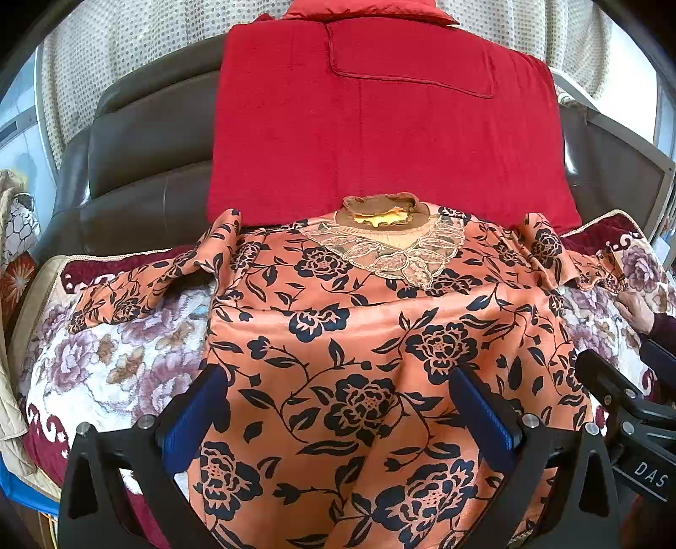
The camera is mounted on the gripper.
Of the orange floral blouse located at (363, 338) and the surface at (211, 395), the shallower in depth is the surface at (211, 395).
From where the picture was taken, the surface at (277, 507) is about 0.14 m away.
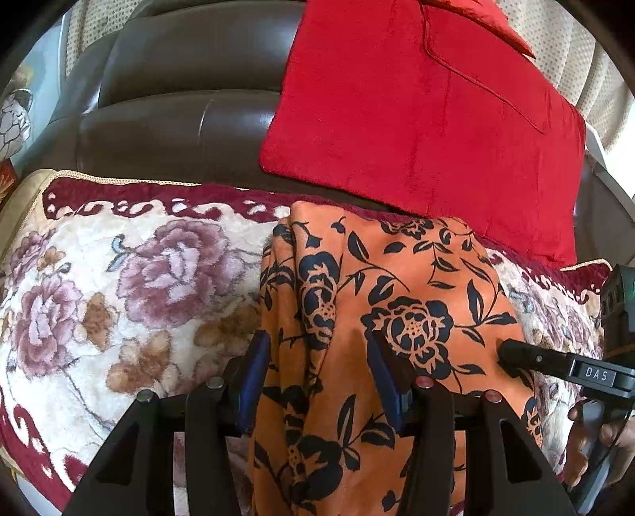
Of the floral blanket located at (131, 286) and the orange cloth located at (369, 318), the shallower in depth is the orange cloth.
From where the picture was taken, the red cushion located at (421, 107) is about 0.32 m away.
